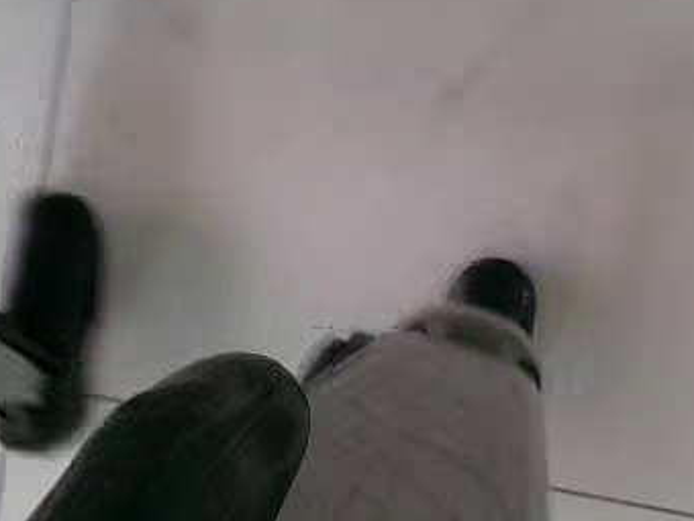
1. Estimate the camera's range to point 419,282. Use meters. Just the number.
0.596
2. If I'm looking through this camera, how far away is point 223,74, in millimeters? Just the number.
633
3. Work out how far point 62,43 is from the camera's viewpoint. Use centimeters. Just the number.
66.2
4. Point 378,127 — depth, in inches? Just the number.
23.9
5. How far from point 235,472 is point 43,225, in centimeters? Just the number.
57.9
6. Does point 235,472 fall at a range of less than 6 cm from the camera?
No
